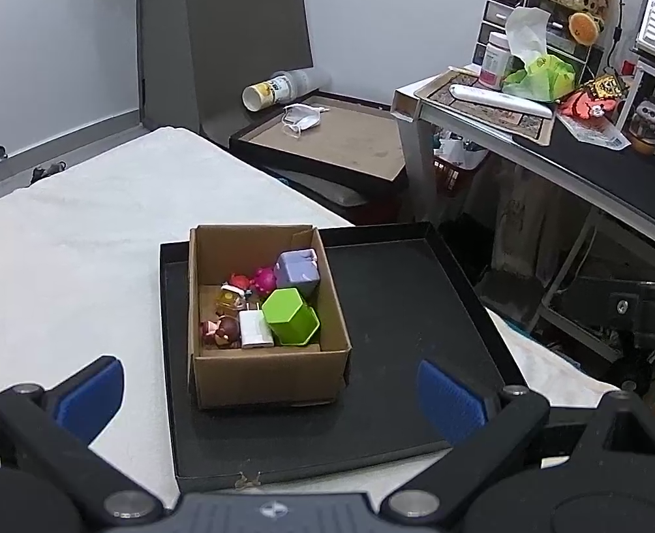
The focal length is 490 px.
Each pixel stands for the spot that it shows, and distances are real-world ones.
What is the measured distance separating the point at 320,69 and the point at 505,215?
0.655 metres

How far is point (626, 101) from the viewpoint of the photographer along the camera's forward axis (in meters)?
0.644

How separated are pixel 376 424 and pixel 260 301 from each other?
20.9 centimetres

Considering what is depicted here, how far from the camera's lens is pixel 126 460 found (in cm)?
43.4

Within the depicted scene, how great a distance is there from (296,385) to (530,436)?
1.351 ft

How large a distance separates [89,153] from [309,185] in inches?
49.41

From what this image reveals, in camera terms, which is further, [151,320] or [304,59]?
[304,59]

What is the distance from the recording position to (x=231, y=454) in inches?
18.24

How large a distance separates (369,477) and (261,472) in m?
0.110

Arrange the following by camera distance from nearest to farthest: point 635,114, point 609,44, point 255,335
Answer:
point 255,335, point 635,114, point 609,44

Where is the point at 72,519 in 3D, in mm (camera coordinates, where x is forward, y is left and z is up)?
(51, 32, -34)

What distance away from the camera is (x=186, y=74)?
5.345 ft

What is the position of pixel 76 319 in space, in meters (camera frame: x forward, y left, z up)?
(0.556, 0.315, -0.070)

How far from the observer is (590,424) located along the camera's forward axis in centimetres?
8.1

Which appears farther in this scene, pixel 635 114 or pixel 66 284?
pixel 635 114

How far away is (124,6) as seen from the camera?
5.155 ft

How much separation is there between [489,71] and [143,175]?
0.632m

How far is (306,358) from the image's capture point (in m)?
0.456

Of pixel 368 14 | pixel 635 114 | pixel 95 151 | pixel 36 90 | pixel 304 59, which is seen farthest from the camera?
pixel 95 151

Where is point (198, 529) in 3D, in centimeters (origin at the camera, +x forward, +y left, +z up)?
(5.4, 1.6, -3.4)

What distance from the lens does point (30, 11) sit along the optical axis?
127.6 cm

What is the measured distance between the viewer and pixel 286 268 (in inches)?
22.04
